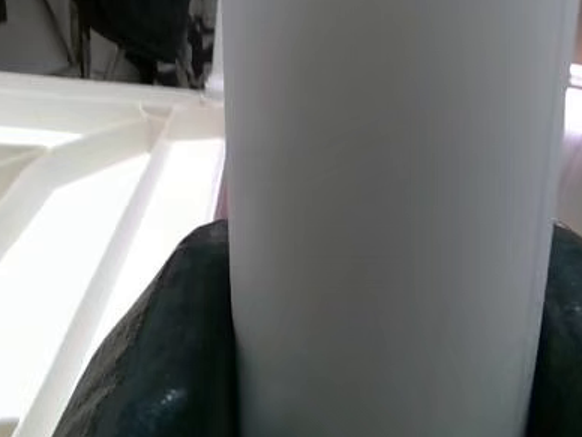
Measure the straight-line distance from pixel (x=9, y=292) to pixel (x=132, y=164). (Unit: inches) Answer: around 6 in
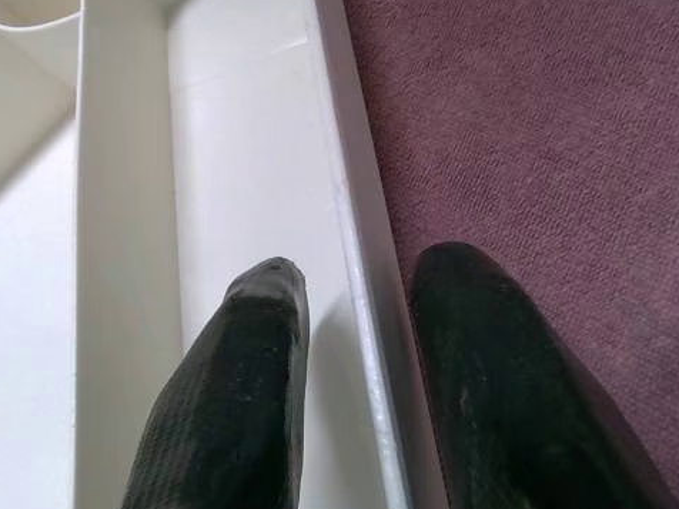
Measure the straight-line distance from pixel (x=424, y=119) to pixel (x=141, y=250). (Unit: inches) Answer: around 3 in
